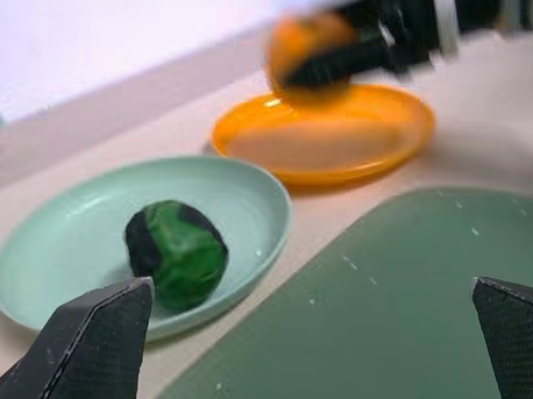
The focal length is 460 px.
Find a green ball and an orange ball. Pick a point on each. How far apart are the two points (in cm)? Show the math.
Green ball: pixel (176, 248), depth ≈ 24.1 cm
Orange ball: pixel (298, 38), depth ≈ 29.9 cm
Gap across the image ≈ 15.4 cm
Depth gap = 29.9 - 24.1 = 5.8 cm
Straight-line distance = sqrt(gap across the image^2 + depth gap^2) = sqrt(15.4^2 + 5.8^2) = 16.5 cm
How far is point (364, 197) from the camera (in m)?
0.335
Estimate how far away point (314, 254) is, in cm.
28.9
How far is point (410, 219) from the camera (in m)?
0.303
